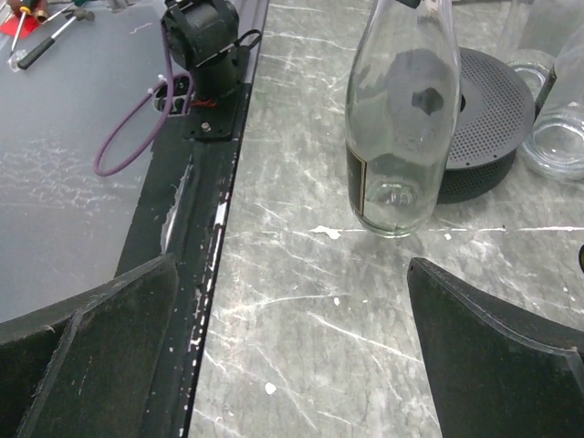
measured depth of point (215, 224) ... 0.481m
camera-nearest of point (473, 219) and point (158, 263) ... point (158, 263)
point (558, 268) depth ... 0.394m
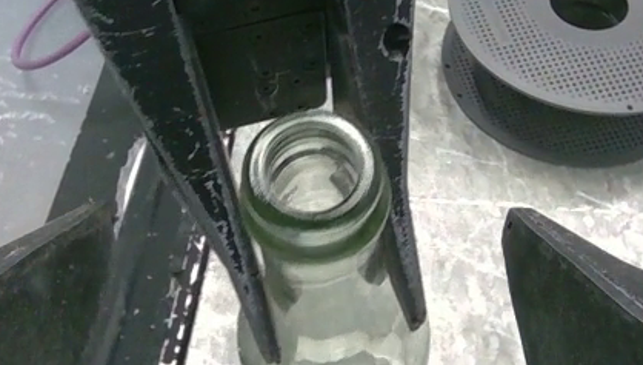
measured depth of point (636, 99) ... 0.419m
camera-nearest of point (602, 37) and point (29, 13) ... point (602, 37)
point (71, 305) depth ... 0.130m
